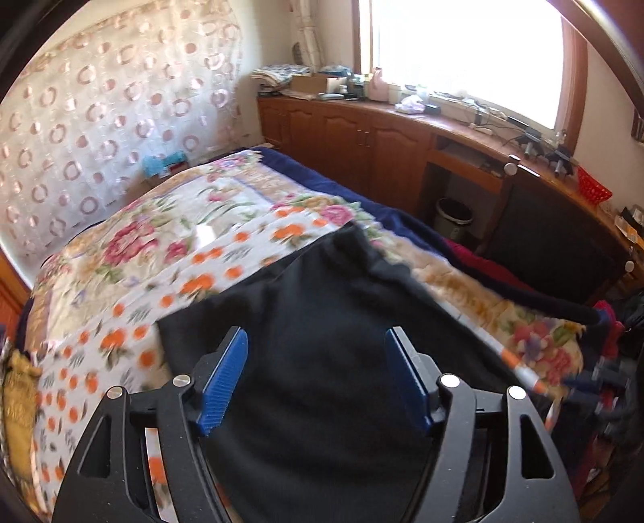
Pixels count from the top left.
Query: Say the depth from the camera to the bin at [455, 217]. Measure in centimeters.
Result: I'd estimate 127.5 centimeters.
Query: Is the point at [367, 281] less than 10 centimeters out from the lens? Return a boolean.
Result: false
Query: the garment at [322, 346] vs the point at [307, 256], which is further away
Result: The point at [307, 256] sits farther back.
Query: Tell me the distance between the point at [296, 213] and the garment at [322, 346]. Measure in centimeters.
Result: Roughly 23.1 centimeters.
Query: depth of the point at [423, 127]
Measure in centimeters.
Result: Around 95.4 centimeters.
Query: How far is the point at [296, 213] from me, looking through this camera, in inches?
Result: I'd say 14.7 inches.
